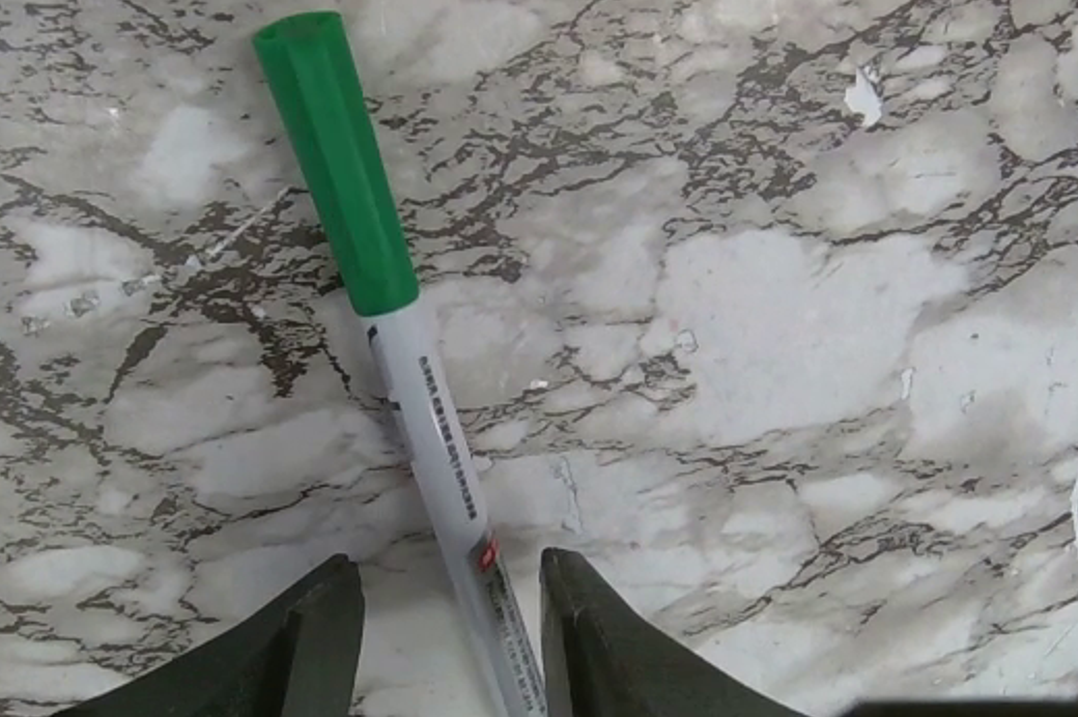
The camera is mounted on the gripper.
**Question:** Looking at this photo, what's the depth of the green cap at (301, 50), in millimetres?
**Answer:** about 106 mm

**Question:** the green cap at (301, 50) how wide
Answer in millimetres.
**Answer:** about 11 mm

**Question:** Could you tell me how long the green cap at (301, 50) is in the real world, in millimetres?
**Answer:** about 42 mm

